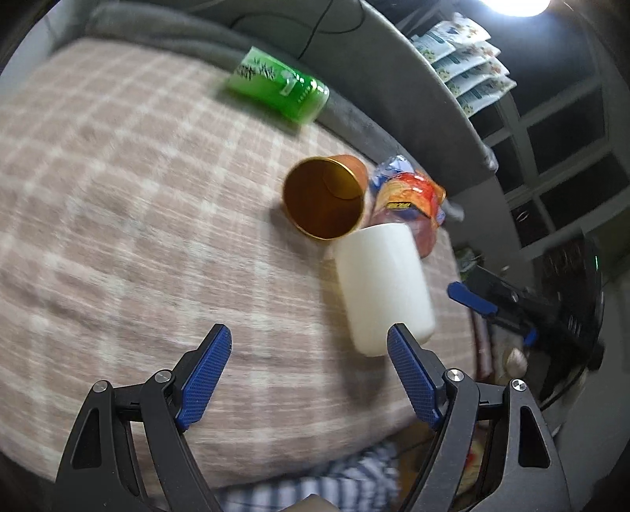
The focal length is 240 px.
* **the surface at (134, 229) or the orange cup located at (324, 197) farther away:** orange cup located at (324, 197)
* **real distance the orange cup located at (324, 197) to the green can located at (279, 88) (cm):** 14.0
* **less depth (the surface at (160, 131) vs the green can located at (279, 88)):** surface at (160, 131)
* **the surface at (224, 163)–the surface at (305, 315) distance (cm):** 14.4
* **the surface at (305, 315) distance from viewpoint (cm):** 18.2
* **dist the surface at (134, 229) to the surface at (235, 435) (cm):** 14.1
